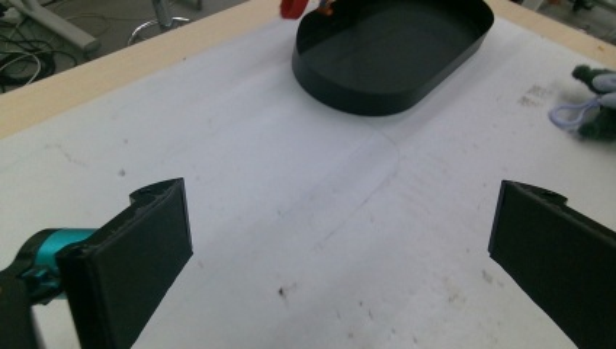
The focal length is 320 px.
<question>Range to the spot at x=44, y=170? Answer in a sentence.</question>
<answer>From where the picture was taken, the spot at x=44, y=170 is about 0.240 metres away.</answer>
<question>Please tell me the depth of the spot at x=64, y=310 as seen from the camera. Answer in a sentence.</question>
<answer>From where the picture was taken, the spot at x=64, y=310 is about 0.187 metres away.</answer>
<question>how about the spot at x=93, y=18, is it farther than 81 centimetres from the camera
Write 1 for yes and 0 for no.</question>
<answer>1</answer>
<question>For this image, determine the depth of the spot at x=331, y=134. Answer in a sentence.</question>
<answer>The distance from the camera to the spot at x=331, y=134 is 0.289 metres.</answer>
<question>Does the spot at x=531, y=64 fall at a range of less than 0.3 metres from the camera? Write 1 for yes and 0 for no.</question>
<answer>0</answer>
